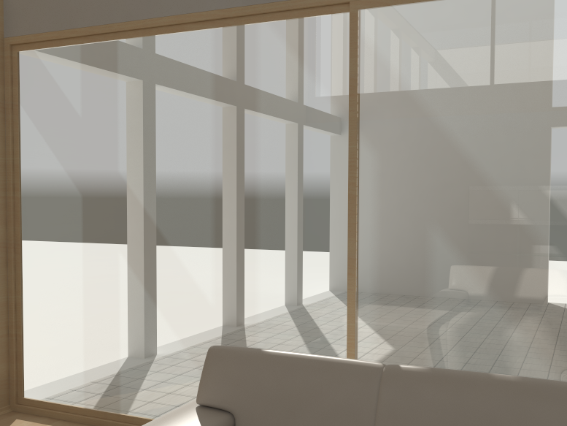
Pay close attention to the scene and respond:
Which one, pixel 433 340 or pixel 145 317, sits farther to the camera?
pixel 145 317

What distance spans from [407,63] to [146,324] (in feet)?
7.67

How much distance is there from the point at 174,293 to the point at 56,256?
1014 millimetres

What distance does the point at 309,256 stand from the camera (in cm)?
376

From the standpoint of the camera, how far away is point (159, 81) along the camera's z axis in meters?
4.21

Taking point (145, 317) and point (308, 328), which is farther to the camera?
point (145, 317)

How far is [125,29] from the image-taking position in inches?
169

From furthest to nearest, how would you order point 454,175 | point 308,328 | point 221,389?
point 308,328
point 454,175
point 221,389

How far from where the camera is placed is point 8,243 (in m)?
4.77

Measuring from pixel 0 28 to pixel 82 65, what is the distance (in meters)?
0.76

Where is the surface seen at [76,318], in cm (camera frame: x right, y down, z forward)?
(-143, 73, 454)

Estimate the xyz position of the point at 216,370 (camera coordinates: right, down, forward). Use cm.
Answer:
(-31, 74, 303)

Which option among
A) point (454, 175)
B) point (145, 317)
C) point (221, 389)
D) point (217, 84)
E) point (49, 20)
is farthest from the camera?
point (49, 20)

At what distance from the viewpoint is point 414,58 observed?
346 cm

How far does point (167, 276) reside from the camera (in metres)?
4.20

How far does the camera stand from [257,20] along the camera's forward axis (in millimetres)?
3888

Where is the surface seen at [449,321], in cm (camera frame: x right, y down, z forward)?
(88, 57, 339)

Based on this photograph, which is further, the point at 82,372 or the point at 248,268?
the point at 82,372

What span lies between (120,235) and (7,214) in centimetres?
101

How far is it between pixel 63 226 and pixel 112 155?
66 centimetres

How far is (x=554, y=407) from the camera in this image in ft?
7.84

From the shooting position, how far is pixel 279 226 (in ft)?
12.6

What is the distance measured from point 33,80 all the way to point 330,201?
95.2 inches
